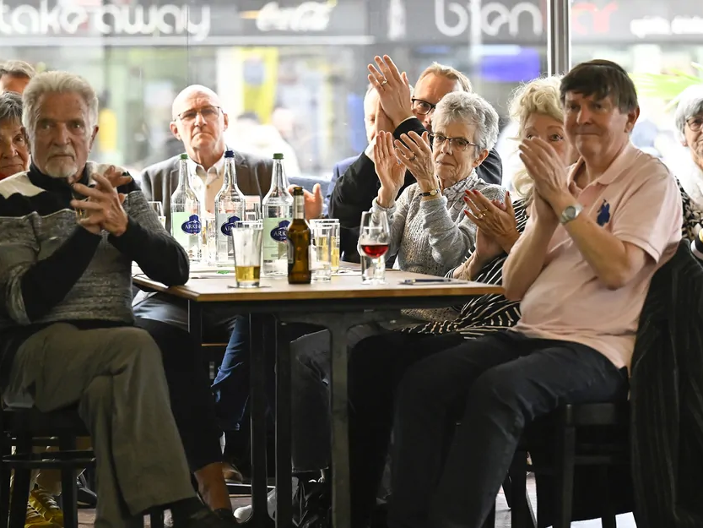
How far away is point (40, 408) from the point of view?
17.0 feet

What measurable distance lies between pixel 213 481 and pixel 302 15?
5303 millimetres

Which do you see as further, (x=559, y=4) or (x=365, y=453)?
(x=559, y=4)

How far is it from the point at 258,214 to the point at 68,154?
2015 mm

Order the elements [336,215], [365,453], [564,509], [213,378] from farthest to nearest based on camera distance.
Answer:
[213,378]
[336,215]
[365,453]
[564,509]

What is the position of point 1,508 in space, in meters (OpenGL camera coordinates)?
(-0.92, -0.64, -5.78)

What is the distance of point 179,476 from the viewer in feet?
16.8

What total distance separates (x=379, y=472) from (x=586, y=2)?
579 cm

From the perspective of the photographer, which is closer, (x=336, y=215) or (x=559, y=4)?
(x=336, y=215)

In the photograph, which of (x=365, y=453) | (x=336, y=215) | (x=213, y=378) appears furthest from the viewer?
(x=213, y=378)

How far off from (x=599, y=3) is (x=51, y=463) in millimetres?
6714

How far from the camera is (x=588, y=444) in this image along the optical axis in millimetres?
5049

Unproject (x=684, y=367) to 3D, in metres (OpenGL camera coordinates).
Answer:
(0.75, -0.23, -4.93)

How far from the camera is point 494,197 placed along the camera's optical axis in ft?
21.6

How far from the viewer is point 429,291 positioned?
16.1ft

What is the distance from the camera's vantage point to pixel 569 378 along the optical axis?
501cm

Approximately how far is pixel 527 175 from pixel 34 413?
2.12 metres

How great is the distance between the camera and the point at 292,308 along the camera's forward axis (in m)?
4.86

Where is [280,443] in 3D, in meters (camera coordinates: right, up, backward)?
(-0.18, -0.46, -5.70)

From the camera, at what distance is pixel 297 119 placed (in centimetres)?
1101

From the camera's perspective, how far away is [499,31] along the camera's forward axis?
1129 cm

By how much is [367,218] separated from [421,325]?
0.96m
